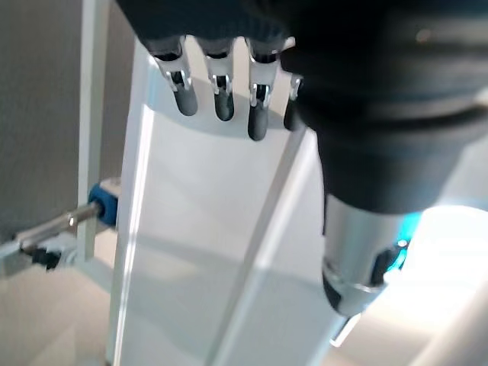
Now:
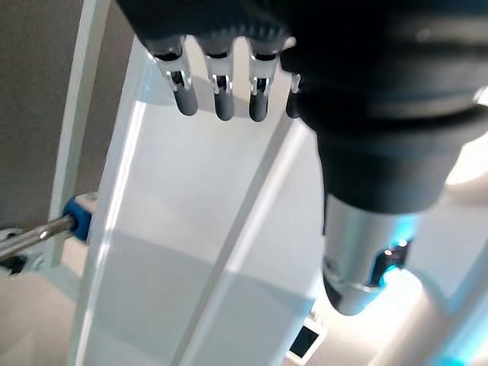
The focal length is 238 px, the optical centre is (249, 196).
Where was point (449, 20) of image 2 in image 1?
on the gripper
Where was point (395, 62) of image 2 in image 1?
on the gripper
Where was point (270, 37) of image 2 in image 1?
on the gripper
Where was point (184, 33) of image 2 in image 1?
on the gripper
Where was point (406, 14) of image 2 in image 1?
on the gripper
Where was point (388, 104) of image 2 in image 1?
on the gripper
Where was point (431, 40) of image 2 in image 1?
on the gripper
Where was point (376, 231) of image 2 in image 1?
on the gripper
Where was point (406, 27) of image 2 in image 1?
on the gripper
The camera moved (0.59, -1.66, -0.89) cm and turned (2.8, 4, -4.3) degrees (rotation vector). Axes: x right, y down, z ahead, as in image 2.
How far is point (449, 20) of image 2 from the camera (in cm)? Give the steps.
Match in image 1: it moves with the camera, so can't triangulate
Depth ≈ 3.8 cm
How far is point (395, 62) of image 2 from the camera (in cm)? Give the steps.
Match in image 1: it moves with the camera, so can't triangulate
Depth ≈ 4.3 cm
